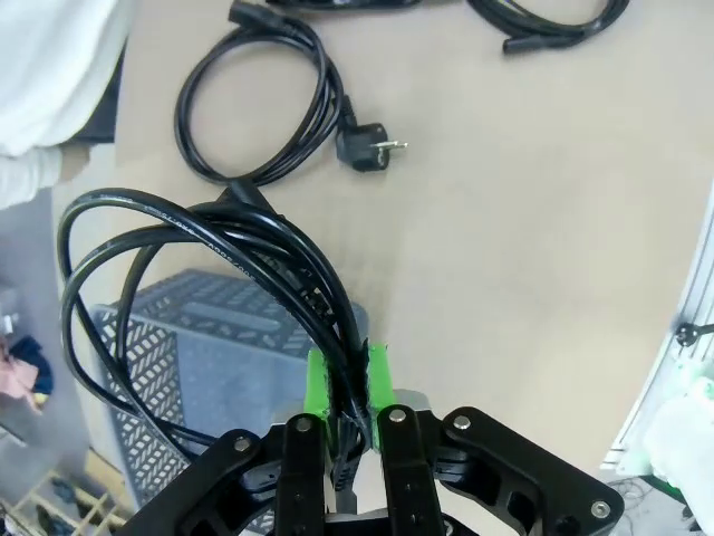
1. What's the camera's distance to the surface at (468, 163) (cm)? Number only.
31.4
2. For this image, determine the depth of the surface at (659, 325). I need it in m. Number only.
0.328
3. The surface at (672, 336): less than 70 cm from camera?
Yep.
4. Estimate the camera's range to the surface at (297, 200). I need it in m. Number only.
0.346
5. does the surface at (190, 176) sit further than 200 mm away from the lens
Yep.
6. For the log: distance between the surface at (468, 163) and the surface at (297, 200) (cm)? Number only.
14.8
